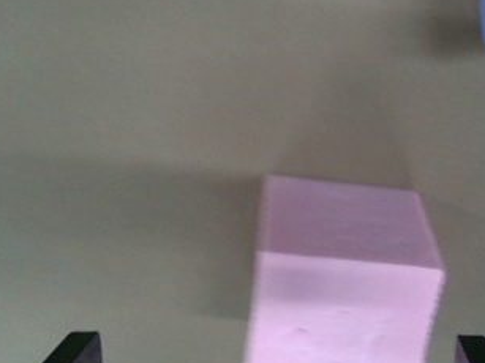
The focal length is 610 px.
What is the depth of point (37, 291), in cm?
26.8
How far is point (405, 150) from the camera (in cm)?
24.5
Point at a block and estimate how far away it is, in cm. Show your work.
Pixel: (348, 262)
Edge pixels: (254, 284), (436, 303)
Size in the image = √((436 − 254)² + (303 − 284)²) = 183 px
Real size ≈ 5.8 cm
Distance from the camera = focal length × real size / size in the image = 610 × 5.8 / 183 = 19.3 cm
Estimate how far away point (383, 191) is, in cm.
24.7
